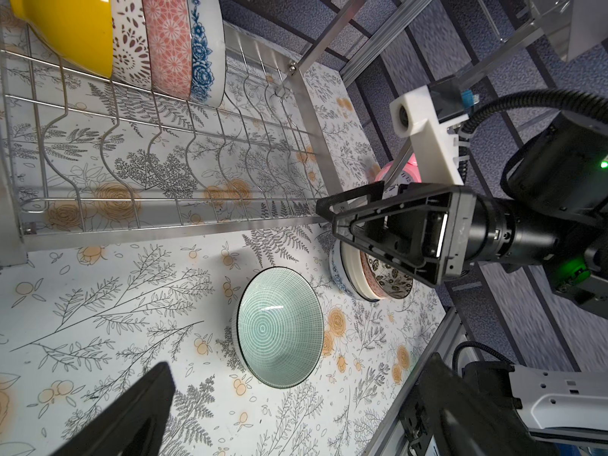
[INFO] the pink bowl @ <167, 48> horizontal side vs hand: left
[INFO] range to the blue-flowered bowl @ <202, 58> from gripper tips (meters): 0.283
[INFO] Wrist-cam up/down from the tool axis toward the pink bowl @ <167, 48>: up
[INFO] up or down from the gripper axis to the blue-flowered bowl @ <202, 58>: up
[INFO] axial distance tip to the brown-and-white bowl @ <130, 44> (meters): 0.201
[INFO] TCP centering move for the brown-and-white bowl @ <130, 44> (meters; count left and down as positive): 0.142, -0.120
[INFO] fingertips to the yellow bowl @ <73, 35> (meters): 0.285
